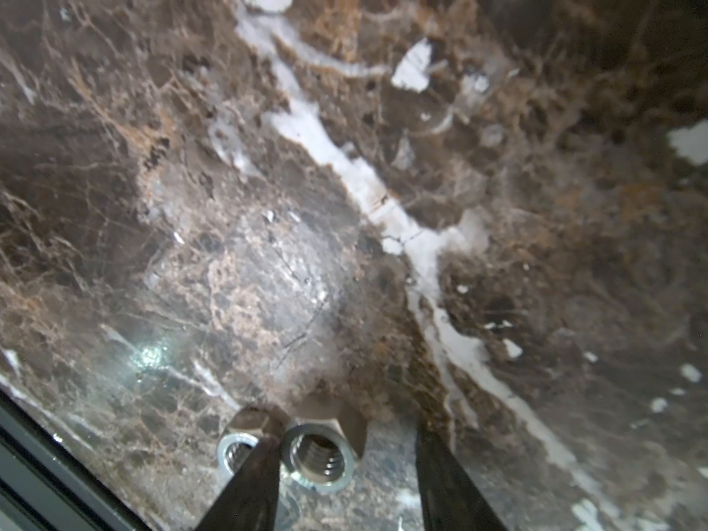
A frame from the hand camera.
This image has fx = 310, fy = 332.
- Current distance from fingertips to the silver nut at pixel 318,462? Tell me briefly.
- Something like 0.011 m.
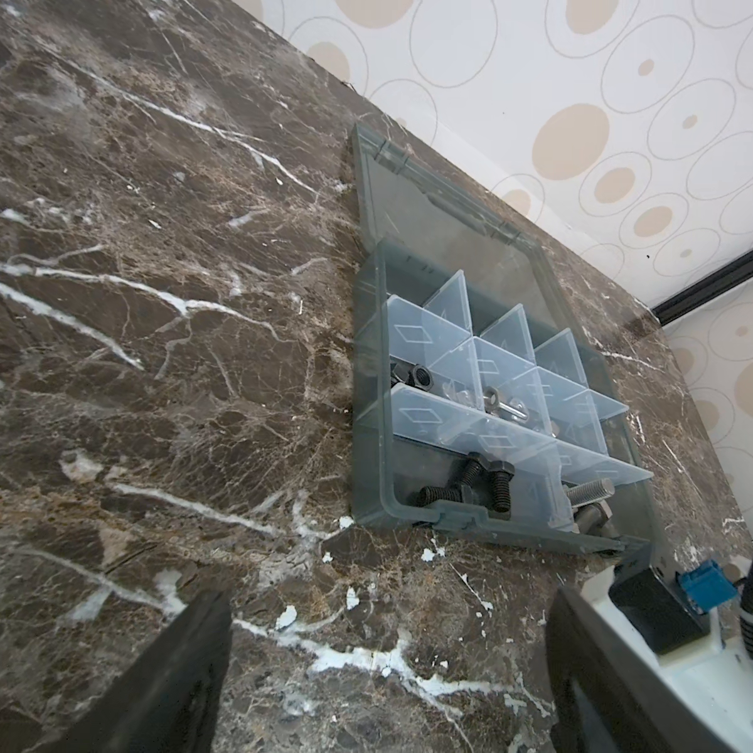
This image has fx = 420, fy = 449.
- Current distance from fingertips to the open grey box at pixel 379,509? Tell me briefly.
- Something like 0.134 m.
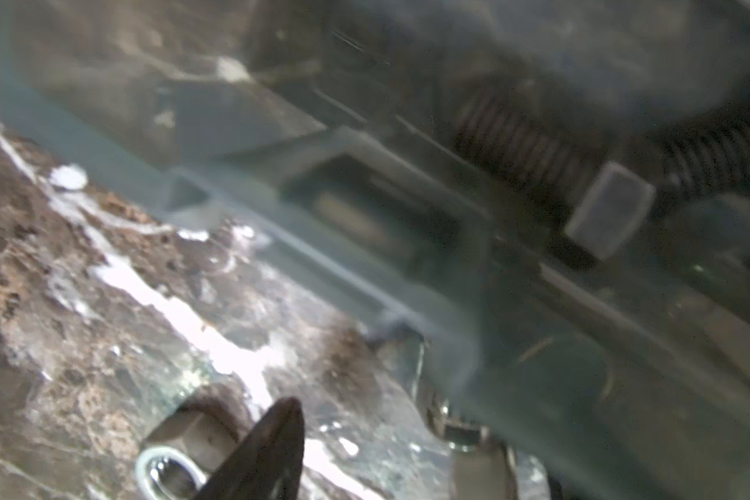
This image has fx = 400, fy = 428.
- Current distance from fingertips to the hex nut at pixel 167,470? Tell me briefly.
- Something like 0.078 m.
